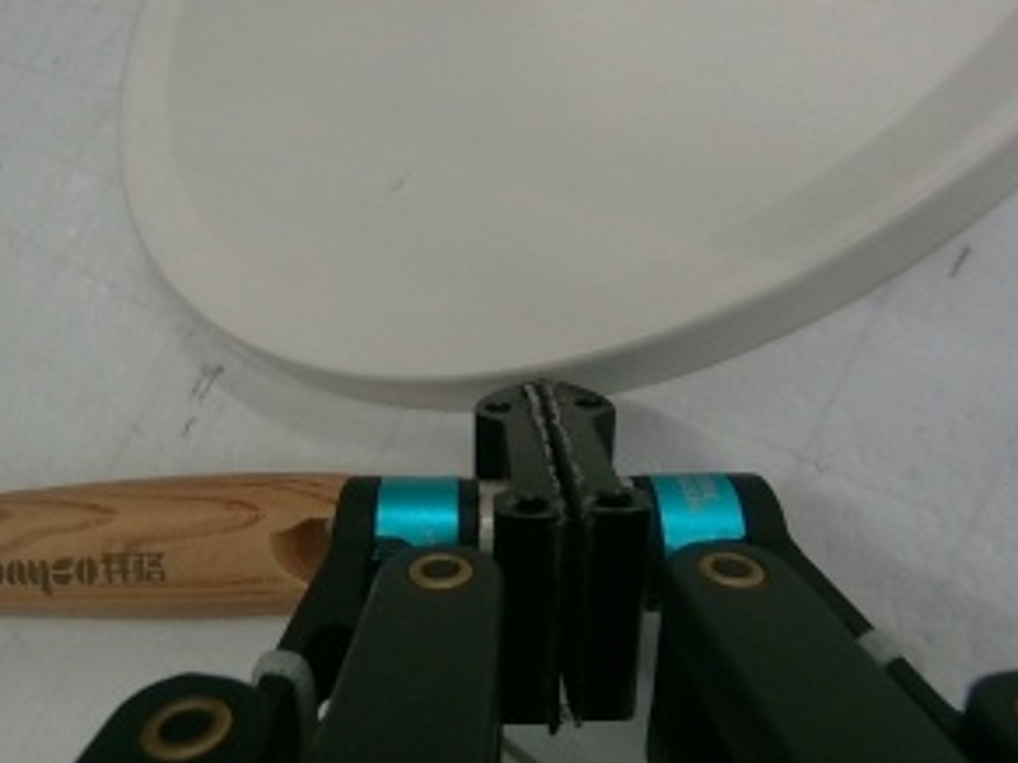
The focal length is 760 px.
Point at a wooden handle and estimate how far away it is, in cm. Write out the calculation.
Pixel: (103, 540)
Endpoints: (103, 484), (103, 617)
Apparent span = 617 - 484 = 133 px
Physical span: about 2.2 cm
Depth = focal length * physical span / apparent span = 760 * 2.2 / 133 = 12.6 cm
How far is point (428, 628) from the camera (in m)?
0.058
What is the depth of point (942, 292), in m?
0.095
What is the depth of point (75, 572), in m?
0.126
